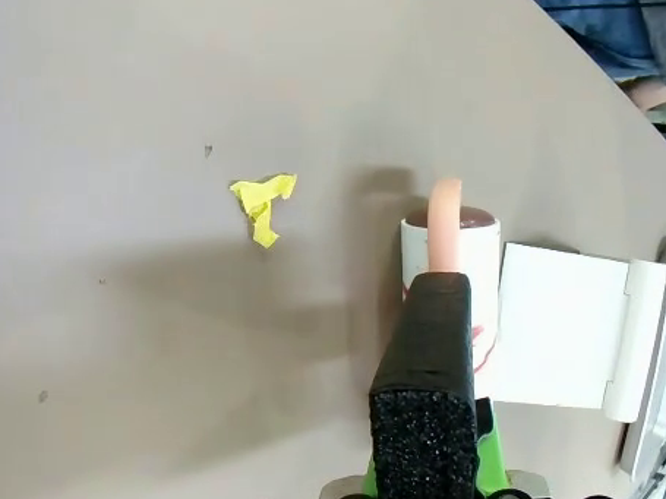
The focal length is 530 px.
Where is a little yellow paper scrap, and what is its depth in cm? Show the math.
Location: (262, 205)
Edge pixels: (263, 180), (274, 244)
Apparent size = √((274 − 263)² + (244 − 180)²) = 65 px
True size ≈ 2.4 cm
Depth = focal length × true size ÷ apparent size = 530 × 2.4 ÷ 65 = 19.6 cm
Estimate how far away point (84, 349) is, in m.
0.148
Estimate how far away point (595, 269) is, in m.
0.332
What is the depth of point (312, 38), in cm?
19.5
